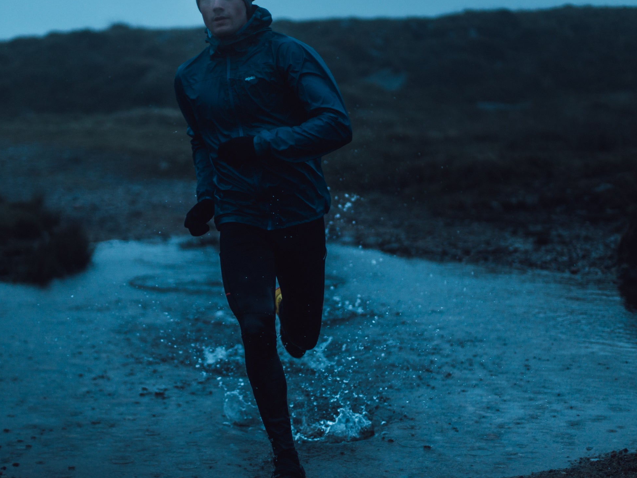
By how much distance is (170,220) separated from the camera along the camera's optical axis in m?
11.8

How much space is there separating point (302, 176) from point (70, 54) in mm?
45725

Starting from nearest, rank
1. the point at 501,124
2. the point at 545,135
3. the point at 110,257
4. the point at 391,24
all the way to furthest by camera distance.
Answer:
the point at 110,257 → the point at 545,135 → the point at 501,124 → the point at 391,24

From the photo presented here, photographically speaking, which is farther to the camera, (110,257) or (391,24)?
(391,24)

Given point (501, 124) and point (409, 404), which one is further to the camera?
point (501, 124)

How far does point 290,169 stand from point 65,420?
2086 millimetres

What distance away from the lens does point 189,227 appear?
10.3ft

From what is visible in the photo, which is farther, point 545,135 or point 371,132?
point 371,132

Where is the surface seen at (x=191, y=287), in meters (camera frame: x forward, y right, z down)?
(7.29, -1.27, 0.49)

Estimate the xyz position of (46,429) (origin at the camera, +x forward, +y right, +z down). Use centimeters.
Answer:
(383, -146, 102)

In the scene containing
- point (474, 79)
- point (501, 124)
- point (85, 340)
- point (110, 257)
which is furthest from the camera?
point (474, 79)

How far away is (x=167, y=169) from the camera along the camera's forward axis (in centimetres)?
1770

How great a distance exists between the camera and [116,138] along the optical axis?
76.8ft

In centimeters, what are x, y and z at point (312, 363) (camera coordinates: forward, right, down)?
(495, -4, 84)

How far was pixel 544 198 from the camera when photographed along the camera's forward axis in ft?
35.5

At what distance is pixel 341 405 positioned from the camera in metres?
4.14

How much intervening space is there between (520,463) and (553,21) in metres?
38.7

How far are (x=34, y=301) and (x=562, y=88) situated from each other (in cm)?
2603

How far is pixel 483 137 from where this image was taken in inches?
732

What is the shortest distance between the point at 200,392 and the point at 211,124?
201 centimetres

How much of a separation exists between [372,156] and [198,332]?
11.2m

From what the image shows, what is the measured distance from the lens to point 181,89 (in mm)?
3115

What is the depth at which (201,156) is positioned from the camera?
3200 mm
